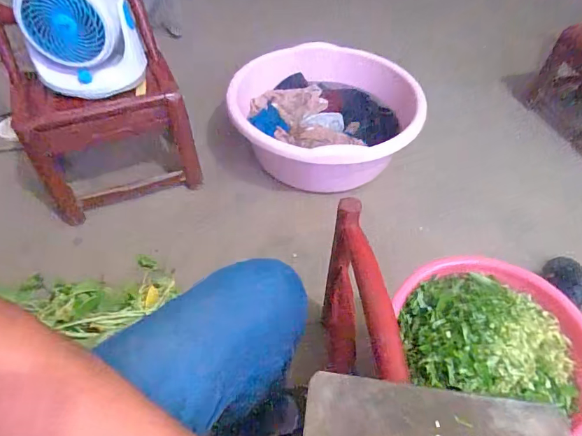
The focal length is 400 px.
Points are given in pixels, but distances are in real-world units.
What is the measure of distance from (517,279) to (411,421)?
30.8 centimetres

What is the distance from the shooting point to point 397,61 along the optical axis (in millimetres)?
1195

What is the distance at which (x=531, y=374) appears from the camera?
48.8cm

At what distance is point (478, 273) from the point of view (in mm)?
593

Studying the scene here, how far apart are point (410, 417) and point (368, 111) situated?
995mm

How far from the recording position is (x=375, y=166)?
1.085 metres

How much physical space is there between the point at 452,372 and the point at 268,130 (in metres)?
0.797

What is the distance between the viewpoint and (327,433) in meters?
0.404

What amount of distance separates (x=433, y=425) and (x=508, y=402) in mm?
89

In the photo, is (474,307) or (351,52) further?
(351,52)

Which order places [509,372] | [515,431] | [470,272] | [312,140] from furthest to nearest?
[312,140] > [470,272] > [509,372] > [515,431]

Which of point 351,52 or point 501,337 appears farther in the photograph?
point 351,52

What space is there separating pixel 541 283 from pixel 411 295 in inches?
7.47

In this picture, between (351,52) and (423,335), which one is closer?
(423,335)

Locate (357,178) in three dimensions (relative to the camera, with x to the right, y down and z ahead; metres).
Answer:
(0.189, -0.112, 1.127)

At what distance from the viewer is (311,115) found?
119.7 cm

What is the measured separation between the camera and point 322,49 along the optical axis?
1.226 metres

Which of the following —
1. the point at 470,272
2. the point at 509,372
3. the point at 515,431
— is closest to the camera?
the point at 515,431

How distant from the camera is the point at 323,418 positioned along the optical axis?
16.22 inches

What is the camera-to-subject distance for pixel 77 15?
2.568ft

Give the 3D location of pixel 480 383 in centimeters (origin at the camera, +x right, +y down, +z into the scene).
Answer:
(22.9, 19.9, 47.4)

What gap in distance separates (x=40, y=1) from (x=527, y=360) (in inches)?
39.49

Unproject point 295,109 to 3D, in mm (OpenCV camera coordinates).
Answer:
(17, -339, 1247)
